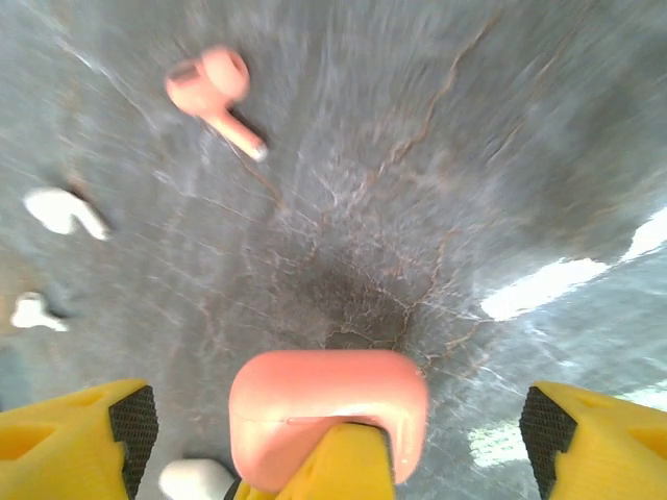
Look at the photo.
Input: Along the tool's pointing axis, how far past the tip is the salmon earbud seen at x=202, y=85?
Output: Around 5.1 centimetres
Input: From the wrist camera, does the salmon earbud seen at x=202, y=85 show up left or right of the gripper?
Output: Left
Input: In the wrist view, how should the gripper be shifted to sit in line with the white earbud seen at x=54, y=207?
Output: Left 12.1 centimetres, up 1.2 centimetres
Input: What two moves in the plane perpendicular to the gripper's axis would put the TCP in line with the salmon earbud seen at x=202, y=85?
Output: Left 3.7 centimetres, up 6.3 centimetres
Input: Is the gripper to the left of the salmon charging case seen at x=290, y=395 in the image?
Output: No
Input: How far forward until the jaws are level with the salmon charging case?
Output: Around 1.5 centimetres
